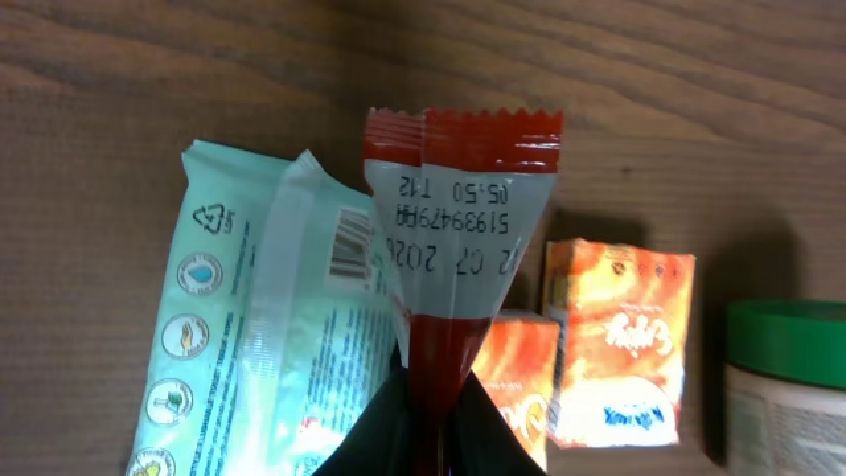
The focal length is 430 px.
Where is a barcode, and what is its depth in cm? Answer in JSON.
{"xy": [350, 246], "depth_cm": 13.9}
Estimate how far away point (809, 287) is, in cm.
21.8
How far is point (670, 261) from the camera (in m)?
0.164
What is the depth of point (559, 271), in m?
0.165
